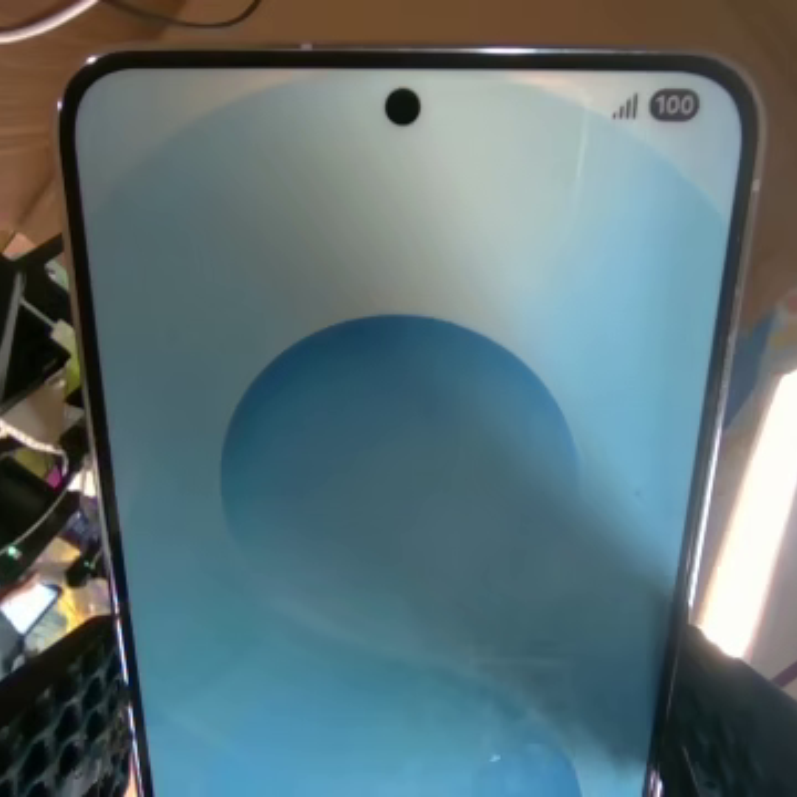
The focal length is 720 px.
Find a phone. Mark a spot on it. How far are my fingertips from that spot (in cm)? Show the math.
Where the fingertips would meet: pixel (392, 654), depth ≈ 9.5 cm
Phone: pixel (406, 242), depth ≈ 7.5 cm
Ahead = object depth - fingertip depth = 7.5 - 9.5 = -2.0 cm
Right of the fingertips ≈ 0.2 cm
Down from the fingertips ≈ -5.0 cm
Straight-line distance = √(ahead² + right² + down²) = √((-2.0)² + 0.2² + (-5.0)²) = 5.4 cm
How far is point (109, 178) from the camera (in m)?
0.074
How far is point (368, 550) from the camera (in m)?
0.086
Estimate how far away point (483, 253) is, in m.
0.075
